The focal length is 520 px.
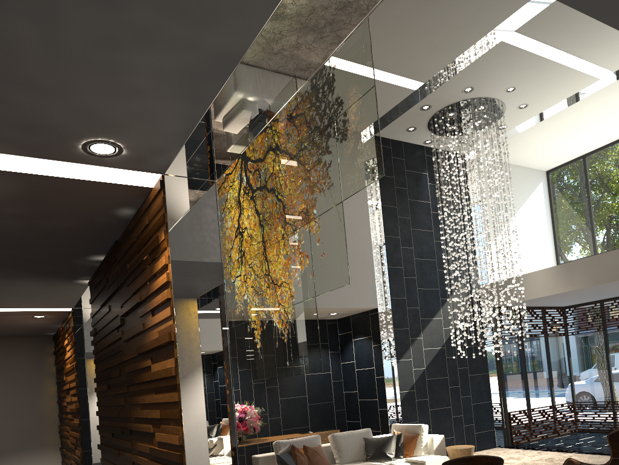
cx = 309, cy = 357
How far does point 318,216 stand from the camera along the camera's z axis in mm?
3809

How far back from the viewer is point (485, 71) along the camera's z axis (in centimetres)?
769

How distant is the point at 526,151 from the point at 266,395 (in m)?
7.31

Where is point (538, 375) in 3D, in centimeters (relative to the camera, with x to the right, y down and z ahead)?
(490, 38, 1114)

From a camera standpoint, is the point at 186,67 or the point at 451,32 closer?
the point at 186,67

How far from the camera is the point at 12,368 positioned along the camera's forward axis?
8643 millimetres

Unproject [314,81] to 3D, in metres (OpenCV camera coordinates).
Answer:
(0.04, -1.99, 3.77)

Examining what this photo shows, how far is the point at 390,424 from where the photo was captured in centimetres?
901

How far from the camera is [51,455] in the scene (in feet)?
28.9

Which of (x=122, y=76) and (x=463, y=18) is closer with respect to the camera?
(x=122, y=76)

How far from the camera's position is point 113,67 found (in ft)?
6.30

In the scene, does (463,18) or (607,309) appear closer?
(463,18)

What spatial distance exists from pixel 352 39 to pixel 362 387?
6.79 meters

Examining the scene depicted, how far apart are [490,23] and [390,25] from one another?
131cm

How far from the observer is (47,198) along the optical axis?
10.1ft

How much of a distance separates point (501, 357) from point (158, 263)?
892 cm

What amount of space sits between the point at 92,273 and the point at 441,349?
667cm

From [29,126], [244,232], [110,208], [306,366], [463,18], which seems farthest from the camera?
[463,18]

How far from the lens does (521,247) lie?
1124 centimetres

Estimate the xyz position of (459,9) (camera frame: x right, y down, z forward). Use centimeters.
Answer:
(182, -422, 634)

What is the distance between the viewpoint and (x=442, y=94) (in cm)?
822

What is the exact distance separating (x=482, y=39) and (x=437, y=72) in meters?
0.82

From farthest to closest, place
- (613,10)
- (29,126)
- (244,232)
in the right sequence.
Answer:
(244,232) → (29,126) → (613,10)
